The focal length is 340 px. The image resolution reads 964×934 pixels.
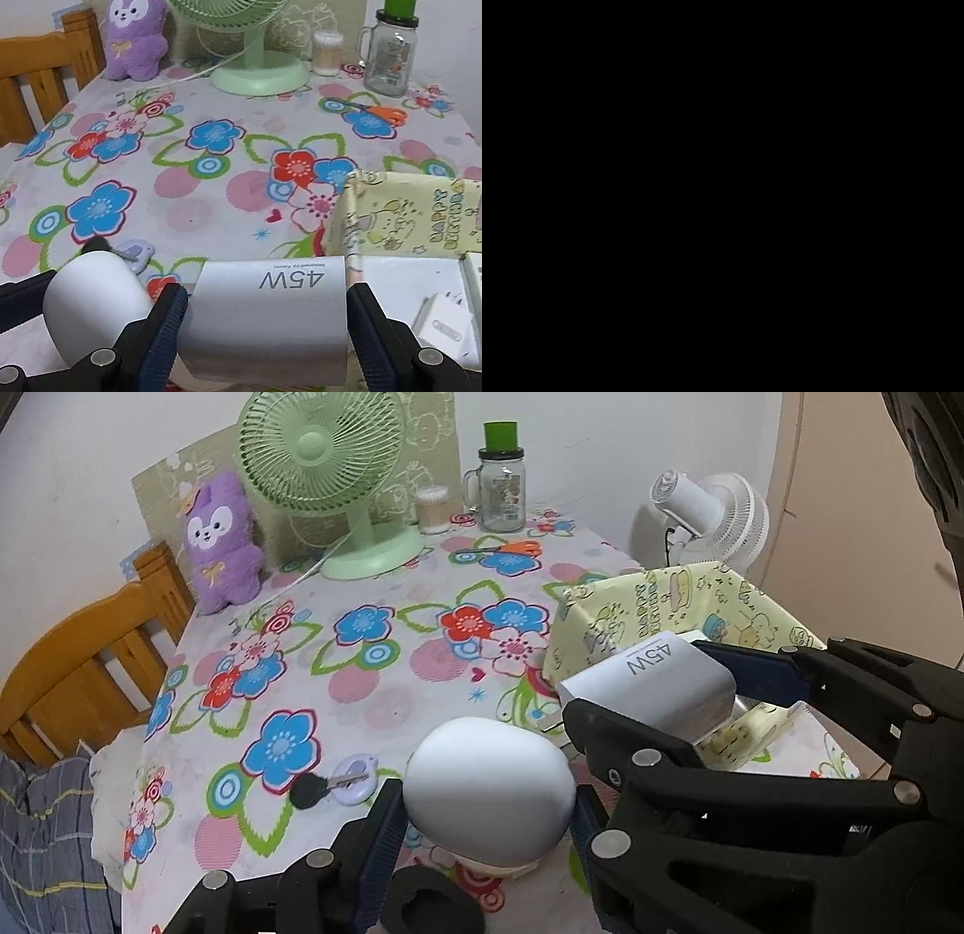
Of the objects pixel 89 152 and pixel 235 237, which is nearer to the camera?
pixel 235 237

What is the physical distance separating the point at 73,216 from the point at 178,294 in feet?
0.976

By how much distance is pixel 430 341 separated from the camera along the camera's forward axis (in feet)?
0.637

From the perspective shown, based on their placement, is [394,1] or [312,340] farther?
[394,1]

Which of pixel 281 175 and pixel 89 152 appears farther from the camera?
pixel 89 152

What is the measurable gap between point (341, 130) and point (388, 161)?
0.084 m

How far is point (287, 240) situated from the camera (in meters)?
0.315

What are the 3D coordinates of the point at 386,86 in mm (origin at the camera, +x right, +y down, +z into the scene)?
(237, -183, 504)

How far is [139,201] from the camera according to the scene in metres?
0.363

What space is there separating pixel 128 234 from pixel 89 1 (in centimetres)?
58.1

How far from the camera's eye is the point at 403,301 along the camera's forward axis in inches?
9.66

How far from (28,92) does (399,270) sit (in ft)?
3.110

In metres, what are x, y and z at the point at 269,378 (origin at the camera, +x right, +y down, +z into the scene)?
(0.009, 0.061, 0.102)

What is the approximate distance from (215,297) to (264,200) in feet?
0.805

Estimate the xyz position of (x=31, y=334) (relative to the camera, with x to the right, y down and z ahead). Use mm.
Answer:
(-193, 122, 248)

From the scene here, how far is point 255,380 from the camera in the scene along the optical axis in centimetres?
10.4

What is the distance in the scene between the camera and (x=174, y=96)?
0.544m

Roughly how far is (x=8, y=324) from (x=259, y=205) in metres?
0.270

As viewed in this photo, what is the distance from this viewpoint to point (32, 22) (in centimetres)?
63.8

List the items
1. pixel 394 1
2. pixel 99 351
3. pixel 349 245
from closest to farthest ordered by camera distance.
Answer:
pixel 99 351 < pixel 349 245 < pixel 394 1

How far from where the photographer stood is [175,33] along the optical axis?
2.116 ft

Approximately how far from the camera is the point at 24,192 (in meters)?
0.392

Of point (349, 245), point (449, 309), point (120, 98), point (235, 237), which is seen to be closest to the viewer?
point (349, 245)
